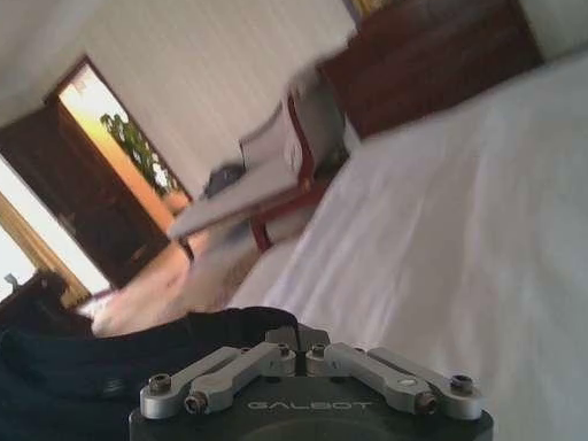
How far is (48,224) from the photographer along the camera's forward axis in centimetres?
453.0

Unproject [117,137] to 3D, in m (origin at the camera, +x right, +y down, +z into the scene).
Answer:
(-2.139, -1.008, 5.375)

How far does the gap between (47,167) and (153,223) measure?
4.037 ft

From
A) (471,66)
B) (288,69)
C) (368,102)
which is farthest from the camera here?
(288,69)

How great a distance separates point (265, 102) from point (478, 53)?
1704mm

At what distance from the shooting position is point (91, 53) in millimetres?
4101

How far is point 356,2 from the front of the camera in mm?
3026

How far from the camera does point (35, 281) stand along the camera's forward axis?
3.020m

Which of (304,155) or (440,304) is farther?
(304,155)

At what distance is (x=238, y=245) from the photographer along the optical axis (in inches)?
143.12

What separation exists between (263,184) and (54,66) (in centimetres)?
267.1

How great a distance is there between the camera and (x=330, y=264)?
3.220 feet

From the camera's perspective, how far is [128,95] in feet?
13.810

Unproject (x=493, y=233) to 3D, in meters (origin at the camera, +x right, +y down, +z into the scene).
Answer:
(0.320, 0.022, 0.737)

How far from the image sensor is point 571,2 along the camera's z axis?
263.8 cm

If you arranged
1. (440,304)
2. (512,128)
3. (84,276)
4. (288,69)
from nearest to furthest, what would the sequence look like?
(440,304) → (512,128) → (288,69) → (84,276)

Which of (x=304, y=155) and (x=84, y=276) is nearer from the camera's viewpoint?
(x=304, y=155)

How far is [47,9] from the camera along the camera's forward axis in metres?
3.704

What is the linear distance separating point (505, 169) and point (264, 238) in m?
1.140

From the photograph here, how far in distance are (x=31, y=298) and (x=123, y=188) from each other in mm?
2069

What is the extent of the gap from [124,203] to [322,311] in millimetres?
4506

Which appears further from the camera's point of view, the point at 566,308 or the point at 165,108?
the point at 165,108

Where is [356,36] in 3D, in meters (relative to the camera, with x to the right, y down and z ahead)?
(0.375, -1.113, 2.765)
